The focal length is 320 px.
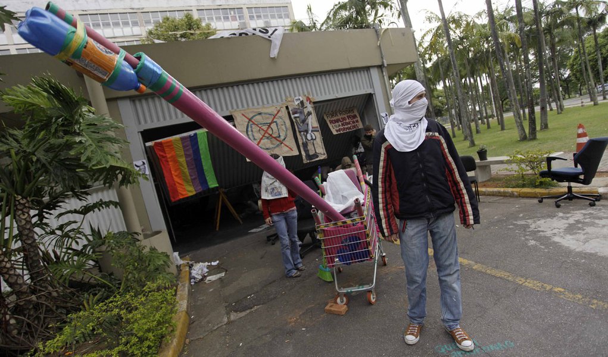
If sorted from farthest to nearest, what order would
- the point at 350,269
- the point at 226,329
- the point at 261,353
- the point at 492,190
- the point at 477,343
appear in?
the point at 492,190, the point at 350,269, the point at 226,329, the point at 261,353, the point at 477,343

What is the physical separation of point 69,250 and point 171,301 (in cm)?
228

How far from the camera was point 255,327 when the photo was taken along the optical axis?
360cm

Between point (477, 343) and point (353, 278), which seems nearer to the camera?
point (477, 343)

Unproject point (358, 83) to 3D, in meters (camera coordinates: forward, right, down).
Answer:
(8.27, 1.43, -2.49)

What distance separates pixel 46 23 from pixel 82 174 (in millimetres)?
2560

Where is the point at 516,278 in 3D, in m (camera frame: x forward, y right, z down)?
(3.38, 2.28, 1.07)

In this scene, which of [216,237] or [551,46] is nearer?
[216,237]

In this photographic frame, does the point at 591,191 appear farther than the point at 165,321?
Yes

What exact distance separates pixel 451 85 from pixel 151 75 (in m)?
35.7

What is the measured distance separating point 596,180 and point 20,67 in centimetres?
1060

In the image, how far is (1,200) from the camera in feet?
11.8

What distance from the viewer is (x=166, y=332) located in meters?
3.17

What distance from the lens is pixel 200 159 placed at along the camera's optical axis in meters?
7.58

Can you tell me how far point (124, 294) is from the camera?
3.66 metres

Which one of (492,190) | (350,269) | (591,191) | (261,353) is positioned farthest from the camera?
(492,190)

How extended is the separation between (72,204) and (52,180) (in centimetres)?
280

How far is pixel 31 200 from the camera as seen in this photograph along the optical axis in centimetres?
373

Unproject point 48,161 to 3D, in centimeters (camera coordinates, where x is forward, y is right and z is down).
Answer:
(337, -273, -18)

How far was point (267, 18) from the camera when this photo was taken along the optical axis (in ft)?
127

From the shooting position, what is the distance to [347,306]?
140 inches

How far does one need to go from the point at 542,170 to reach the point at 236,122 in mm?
6251

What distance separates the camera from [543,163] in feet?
22.7
